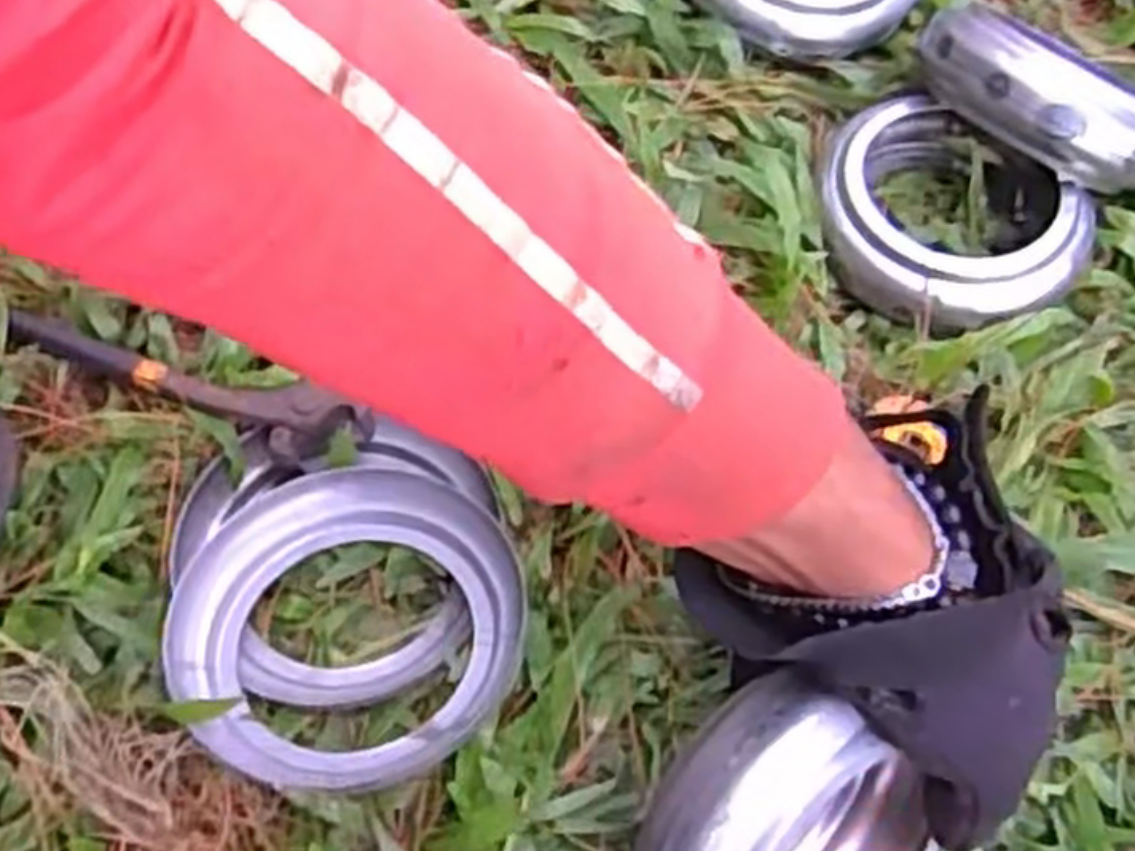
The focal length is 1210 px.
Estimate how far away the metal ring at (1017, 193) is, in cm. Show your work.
Endpoints: (821, 211), (1096, 211)
Physical size ≈ 13.1 cm
Size in pixels = 1096 − 821 = 275 px
Depth = focal length × physical size / size in pixels = 1210 × 13.1 / 275 = 57.6 cm
